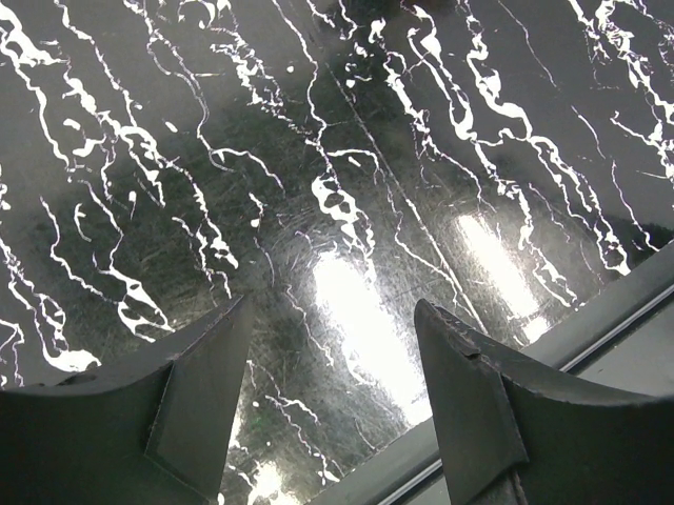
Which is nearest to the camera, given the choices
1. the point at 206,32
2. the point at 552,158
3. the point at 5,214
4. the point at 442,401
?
the point at 442,401

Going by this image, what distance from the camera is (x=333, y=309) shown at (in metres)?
0.312

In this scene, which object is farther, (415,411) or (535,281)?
(535,281)

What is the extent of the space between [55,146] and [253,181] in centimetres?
14.3

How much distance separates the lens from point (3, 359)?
27.6 cm

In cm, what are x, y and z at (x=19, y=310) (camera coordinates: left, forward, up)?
(22.0, 28.0, -3.8)

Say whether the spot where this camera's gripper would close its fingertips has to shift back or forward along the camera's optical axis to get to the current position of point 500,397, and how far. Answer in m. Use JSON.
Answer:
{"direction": "back", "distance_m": 0.075}

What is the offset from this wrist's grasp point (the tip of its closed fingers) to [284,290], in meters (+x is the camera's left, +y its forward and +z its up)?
(0.038, 0.159, -0.007)

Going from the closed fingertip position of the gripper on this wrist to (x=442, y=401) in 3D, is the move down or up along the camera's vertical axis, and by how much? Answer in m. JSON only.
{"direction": "down", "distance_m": 0.021}

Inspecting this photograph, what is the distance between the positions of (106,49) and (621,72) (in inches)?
17.17

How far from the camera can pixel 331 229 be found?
0.317 m

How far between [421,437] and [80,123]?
0.346 metres

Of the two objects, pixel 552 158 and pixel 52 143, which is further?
pixel 552 158

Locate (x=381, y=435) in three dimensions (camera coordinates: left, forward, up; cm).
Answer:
(-3.3, 30.9, -13.5)

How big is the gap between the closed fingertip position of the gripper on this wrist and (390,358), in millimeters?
181

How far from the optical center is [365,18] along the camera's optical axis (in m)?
0.337

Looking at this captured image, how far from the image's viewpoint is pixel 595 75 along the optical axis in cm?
36.5

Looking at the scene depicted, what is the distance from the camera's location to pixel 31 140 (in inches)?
11.46

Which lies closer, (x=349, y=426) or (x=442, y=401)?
(x=442, y=401)

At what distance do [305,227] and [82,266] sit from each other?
161 millimetres

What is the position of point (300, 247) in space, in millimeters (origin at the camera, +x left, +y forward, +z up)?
(29, 313, 6)

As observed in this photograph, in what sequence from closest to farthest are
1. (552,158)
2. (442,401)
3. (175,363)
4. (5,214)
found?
1. (175,363)
2. (442,401)
3. (5,214)
4. (552,158)

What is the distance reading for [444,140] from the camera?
13.29 inches

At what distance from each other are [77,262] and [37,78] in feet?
0.454

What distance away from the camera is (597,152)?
35.8 cm

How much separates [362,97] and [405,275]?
5.79 inches

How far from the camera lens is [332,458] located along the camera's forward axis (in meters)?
0.302
